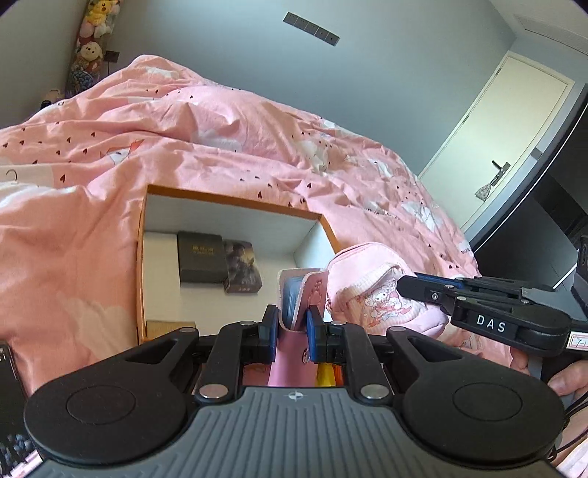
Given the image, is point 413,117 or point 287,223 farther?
point 413,117

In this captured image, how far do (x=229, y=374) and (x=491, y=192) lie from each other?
247.3cm

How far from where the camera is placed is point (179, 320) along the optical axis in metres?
0.317

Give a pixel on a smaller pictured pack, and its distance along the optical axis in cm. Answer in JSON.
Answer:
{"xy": [243, 267], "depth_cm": 43.5}

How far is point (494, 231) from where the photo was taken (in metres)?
1.854

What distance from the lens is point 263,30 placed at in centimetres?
150.4

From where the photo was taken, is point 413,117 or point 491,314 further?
point 413,117

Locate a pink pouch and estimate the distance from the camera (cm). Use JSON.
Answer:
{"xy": [371, 291], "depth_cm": 22.7}

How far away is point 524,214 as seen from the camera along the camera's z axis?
159.8 centimetres

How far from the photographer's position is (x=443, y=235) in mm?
987

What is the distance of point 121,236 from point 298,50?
6.407 feet

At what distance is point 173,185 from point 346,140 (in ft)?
3.402

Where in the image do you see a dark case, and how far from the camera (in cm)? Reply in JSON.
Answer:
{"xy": [201, 257], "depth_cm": 39.2}

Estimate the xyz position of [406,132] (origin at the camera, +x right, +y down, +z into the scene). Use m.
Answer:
(1.042, -1.056, 2.270)

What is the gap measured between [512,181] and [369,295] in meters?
2.291

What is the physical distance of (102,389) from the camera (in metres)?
0.051

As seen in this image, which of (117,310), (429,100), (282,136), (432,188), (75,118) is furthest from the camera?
(432,188)

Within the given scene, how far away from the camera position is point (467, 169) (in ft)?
6.832

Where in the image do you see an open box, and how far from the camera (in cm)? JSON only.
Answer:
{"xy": [235, 200], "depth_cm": 39.3}

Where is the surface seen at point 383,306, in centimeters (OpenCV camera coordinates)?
(7.5, 5.1, 22.0)

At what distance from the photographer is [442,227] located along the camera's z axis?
1.035 metres
